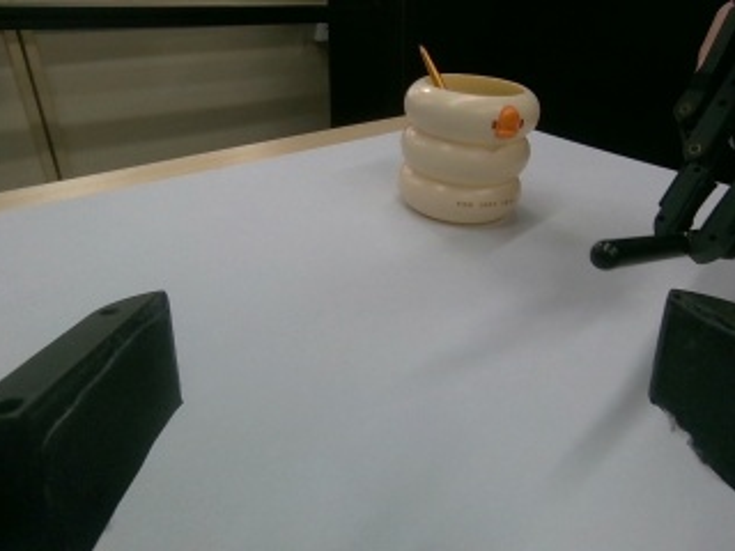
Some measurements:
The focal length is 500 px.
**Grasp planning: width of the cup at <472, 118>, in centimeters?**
Approximately 9.6 centimeters

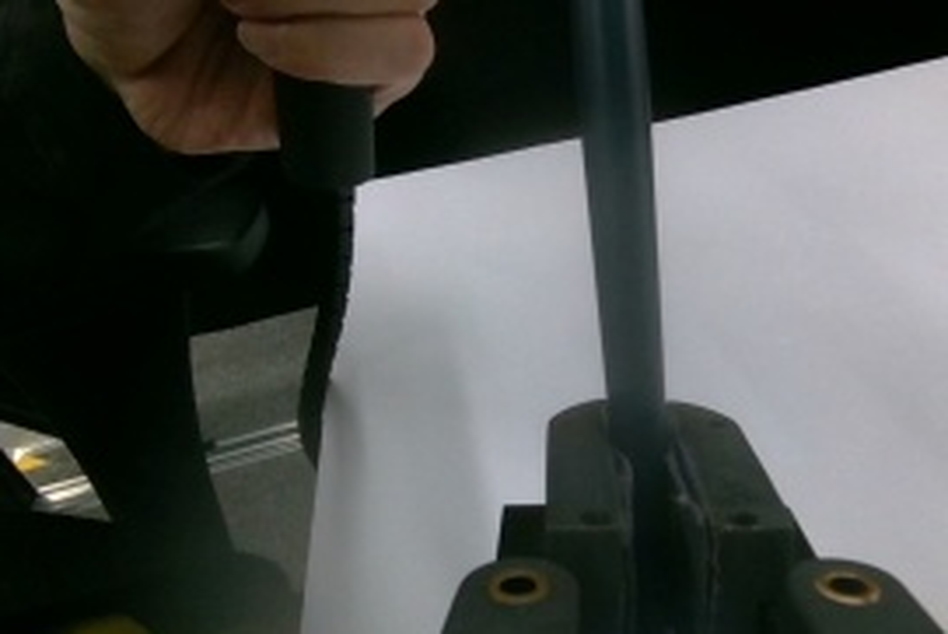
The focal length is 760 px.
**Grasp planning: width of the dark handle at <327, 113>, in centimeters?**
Approximately 2.2 centimeters

